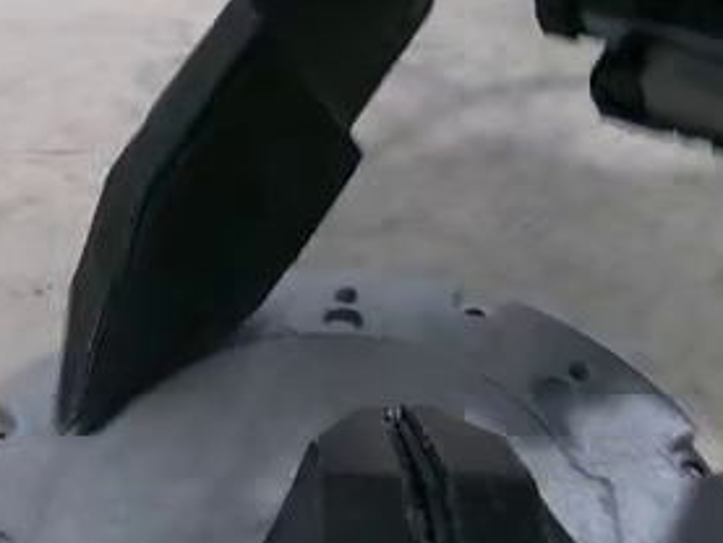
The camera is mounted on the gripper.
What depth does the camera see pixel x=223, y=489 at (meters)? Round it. Approximately 0.11 meters.
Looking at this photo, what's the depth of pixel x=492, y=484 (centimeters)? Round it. About 8 centimeters from the camera.
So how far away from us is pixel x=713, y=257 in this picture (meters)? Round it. 0.19 meters from the camera.
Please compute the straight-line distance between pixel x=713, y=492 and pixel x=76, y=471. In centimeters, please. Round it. My estimate is 7 centimeters.
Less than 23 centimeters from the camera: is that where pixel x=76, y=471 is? Yep.
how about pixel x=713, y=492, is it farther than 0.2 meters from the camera Nope.
